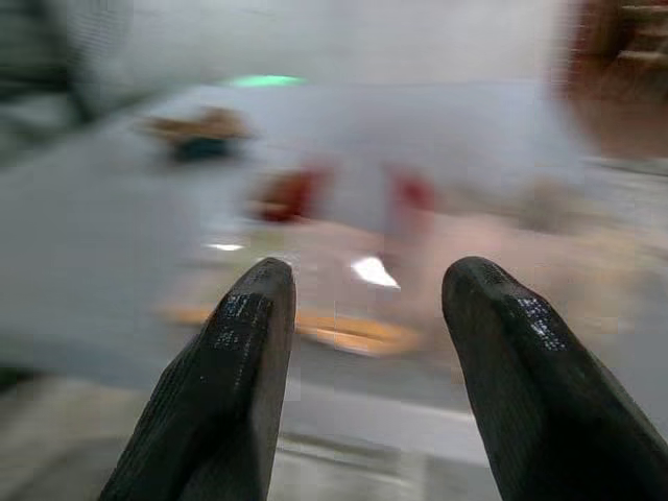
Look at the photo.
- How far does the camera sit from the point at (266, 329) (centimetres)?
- 6.8 centimetres
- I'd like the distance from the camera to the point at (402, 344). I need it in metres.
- 0.230 metres
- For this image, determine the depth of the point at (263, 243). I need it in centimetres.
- 31.2 centimetres
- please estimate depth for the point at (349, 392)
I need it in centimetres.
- 21.5 centimetres
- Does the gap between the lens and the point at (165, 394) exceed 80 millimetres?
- no
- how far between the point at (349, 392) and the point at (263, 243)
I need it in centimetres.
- 13.7 centimetres
